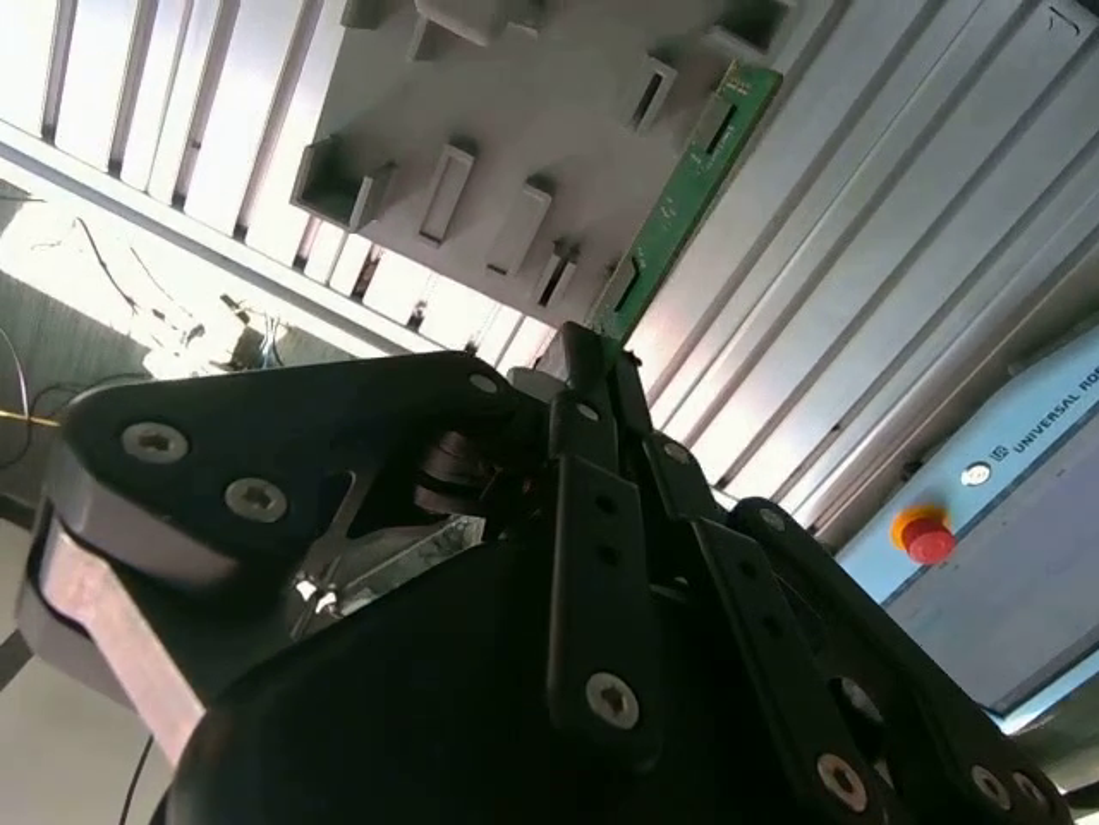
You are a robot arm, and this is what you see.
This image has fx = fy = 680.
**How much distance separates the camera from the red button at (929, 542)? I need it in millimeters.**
418 mm.

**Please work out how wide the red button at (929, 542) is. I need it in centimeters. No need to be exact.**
3 cm.

